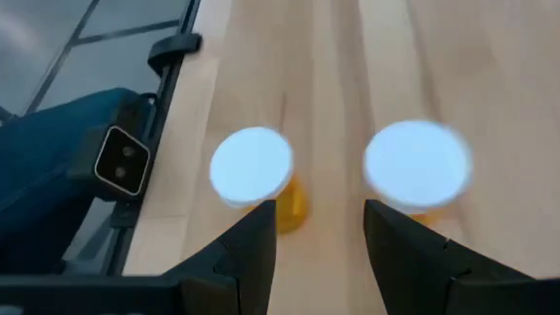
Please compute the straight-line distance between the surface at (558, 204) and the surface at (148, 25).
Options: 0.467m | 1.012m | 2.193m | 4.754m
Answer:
2.193m
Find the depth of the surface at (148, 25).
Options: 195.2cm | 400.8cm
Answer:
195.2cm
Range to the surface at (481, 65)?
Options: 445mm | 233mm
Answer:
233mm
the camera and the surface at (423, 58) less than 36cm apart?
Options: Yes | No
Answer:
Yes
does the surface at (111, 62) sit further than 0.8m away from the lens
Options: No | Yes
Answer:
Yes
